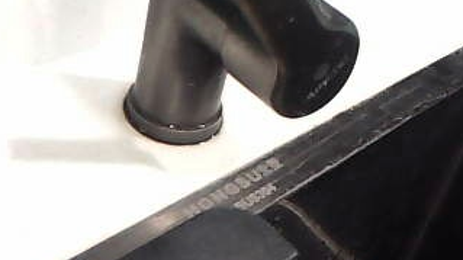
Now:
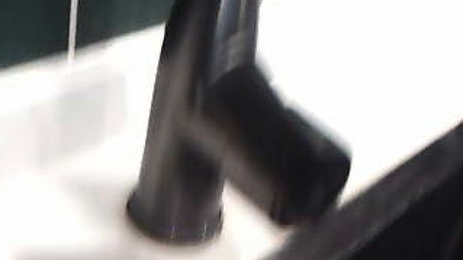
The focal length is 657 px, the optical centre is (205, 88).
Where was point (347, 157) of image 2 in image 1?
[355, 38]
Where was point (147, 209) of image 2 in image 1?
[145, 105]
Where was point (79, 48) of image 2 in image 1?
out of view
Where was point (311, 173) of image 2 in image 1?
[316, 45]
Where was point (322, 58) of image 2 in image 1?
out of view
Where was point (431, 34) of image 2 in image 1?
out of view
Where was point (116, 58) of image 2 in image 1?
out of view
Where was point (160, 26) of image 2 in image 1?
out of view
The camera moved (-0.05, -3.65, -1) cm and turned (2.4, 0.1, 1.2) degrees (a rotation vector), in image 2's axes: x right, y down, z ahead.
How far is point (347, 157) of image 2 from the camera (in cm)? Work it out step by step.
Same point in image 1: (355, 38)
Lens distortion: small
Corrected for the turn = (355, 38) rotated by (-2.4, -0.1, -1.2) degrees = (353, 63)
Shift in y = 63 - 157 = -94 px
Pixels from centre = 63 - 88 = -25 px
Depth = (focal length * move down - pixels from centre * move ahead) / shift = (657 * (-3.65) - (-25) * (-1)) / (-94) = (-2398.05 - 25) / (-94) = -2423.05 / (-94) = 25.8 cm
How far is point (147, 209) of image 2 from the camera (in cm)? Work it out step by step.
Same point in image 1: (145, 105)
Lens distortion: small
Corrected for the turn = (145, 105) rotated by (-2.4, -0.1, -1.2) degrees = (144, 134)
Shift in y = 134 - 209 = -75 px
Pixels from centre = 134 - 88 = 46 px
Depth = (focal length * move down - pixels from centre * move ahead) / shift = (657 * (-3.65) - 46 * (-1)) / (-75) = (-2398.05 - (-46)) / (-75) = -2352.05 / (-75) = 31.4 cm
